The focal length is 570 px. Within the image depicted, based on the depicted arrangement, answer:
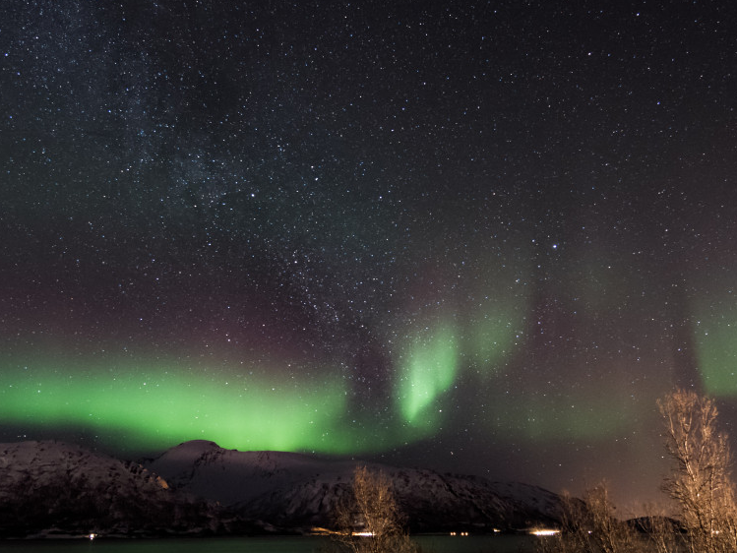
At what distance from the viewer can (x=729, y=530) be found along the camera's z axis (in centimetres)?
2195

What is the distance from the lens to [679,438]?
24.0 meters

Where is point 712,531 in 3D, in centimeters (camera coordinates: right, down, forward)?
(1421, 1048, 2282)

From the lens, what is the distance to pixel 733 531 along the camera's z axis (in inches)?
855

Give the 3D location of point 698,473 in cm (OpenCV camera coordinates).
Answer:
(1377, 819, 2314)

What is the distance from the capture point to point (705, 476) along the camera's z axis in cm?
2310

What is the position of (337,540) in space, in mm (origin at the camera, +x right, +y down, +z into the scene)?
(-1697, 15228, 33066)

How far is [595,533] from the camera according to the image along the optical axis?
128 ft

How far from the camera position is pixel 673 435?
2408 cm

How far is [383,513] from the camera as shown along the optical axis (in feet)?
109

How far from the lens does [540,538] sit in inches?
1891

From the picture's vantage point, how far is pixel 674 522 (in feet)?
92.3
